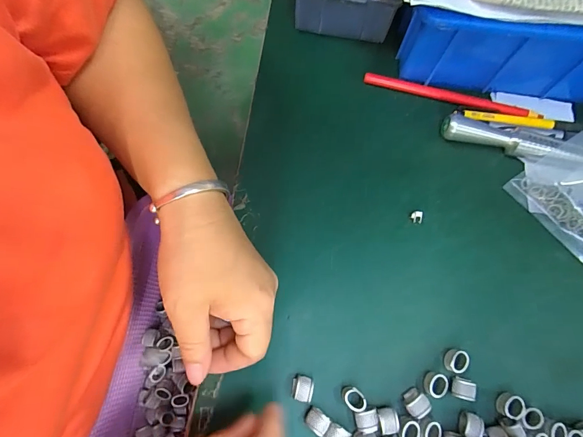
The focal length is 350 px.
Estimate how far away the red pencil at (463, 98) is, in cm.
32.1
